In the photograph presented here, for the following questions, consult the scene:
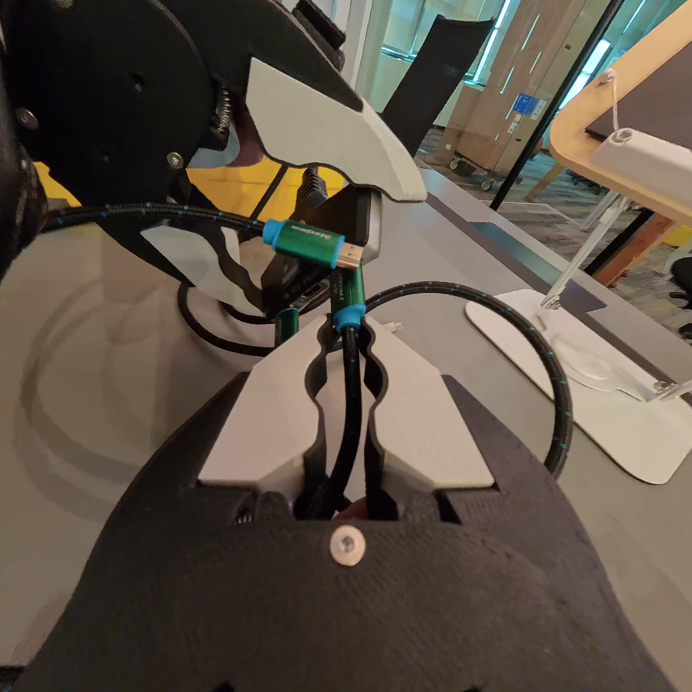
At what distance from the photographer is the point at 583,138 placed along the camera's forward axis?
0.819 feet

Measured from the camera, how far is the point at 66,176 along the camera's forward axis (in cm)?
11.0

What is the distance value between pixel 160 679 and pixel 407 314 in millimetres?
295

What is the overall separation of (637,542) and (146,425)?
1.074ft

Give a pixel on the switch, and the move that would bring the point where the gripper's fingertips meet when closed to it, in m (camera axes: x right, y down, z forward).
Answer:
(337,221), offset (-0.005, -0.046, -0.011)

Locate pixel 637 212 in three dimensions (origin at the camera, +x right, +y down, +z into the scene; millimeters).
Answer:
(4913, -2258, 4895)

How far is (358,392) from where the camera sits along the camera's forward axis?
0.377 ft

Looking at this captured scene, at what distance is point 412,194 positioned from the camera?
14.1 cm

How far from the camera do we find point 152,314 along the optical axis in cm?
22.7

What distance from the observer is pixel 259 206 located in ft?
0.988

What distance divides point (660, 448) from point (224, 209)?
0.483 metres

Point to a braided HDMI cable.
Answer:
[350,374]

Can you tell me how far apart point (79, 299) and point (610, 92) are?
0.468m

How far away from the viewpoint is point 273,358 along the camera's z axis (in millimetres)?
101

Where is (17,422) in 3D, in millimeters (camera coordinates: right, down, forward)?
(-177, 41, 157)

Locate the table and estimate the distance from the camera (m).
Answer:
[468, 262], 0.429 m

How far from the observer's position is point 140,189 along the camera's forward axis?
0.385ft

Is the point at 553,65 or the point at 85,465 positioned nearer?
the point at 85,465

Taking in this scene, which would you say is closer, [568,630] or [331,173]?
[568,630]
